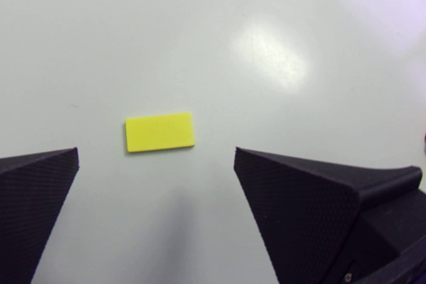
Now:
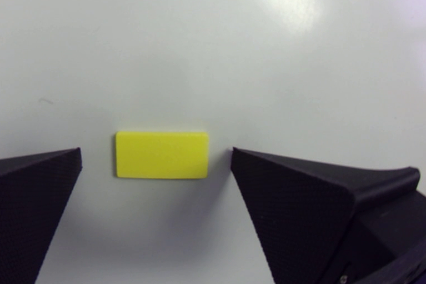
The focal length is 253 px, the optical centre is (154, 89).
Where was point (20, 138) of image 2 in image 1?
[51, 134]
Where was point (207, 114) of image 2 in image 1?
[190, 99]
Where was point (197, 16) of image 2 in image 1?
[174, 38]
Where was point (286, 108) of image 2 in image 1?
[249, 88]
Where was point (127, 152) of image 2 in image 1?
[135, 130]
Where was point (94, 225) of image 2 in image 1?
[110, 204]
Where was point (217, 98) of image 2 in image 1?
[195, 87]
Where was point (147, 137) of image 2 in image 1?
[149, 118]
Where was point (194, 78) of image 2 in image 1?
[177, 75]
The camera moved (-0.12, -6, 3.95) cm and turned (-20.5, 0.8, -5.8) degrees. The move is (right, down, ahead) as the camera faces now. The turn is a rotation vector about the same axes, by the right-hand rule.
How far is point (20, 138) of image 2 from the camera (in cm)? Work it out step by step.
Same point in image 1: (51, 134)
Lens distortion: too large to triangulate
Estimated depth: about 11.9 cm
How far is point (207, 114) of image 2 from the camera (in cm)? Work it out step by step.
Same point in image 1: (190, 99)
Lens distortion: small
Without the rotation = (190, 99) rotated by (20.5, -0.8, 5.8) degrees = (192, 10)
Parallax in y = 10 - 114 = -104 px
Pixels from centre = 10 - 89 = -79 px
Depth = (focal length * move down - pixels from centre * move ahead) / parallax = (253 * (-6) - (-79) * 3.95) / (-104) = (-1518 - (-312.05)) / (-104) = -1205.95 / (-104) = 11.6 cm
